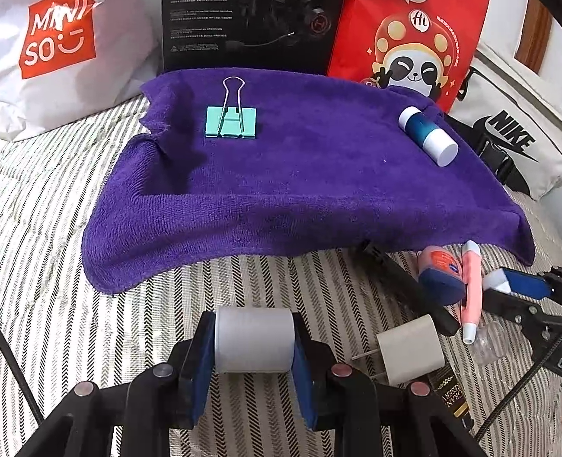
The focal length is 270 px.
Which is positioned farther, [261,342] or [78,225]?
[78,225]

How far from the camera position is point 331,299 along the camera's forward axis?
5.47 inches

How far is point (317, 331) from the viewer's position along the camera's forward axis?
0.126m

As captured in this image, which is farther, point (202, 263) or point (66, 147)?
point (66, 147)

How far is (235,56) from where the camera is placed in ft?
0.879

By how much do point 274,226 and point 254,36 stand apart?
25.7 cm

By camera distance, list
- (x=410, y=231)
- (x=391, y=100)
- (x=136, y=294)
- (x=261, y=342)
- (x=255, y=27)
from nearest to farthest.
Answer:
1. (x=261, y=342)
2. (x=136, y=294)
3. (x=410, y=231)
4. (x=255, y=27)
5. (x=391, y=100)

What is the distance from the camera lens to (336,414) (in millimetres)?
62

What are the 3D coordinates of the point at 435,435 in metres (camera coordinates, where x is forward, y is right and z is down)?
(0.049, 0.047, 0.057)

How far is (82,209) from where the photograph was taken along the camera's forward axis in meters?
0.148

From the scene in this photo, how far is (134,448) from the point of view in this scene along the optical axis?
0.124 ft

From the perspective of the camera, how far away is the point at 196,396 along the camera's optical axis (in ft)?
0.209

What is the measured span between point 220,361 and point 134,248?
0.068 metres

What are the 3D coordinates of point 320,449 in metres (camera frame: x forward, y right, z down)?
(0.088, 0.021, 0.098)

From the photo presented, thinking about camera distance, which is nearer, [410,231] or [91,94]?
[410,231]

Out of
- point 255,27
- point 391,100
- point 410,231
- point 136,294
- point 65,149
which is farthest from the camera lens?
point 391,100

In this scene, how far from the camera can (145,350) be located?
0.104m

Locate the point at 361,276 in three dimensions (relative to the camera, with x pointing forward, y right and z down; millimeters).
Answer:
(152, 48, 28)

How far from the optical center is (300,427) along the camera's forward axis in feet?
0.309

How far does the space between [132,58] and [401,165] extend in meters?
0.303

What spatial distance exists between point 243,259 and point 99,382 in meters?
0.101

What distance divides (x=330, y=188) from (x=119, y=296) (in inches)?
6.07

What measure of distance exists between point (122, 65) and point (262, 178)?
21.1 centimetres
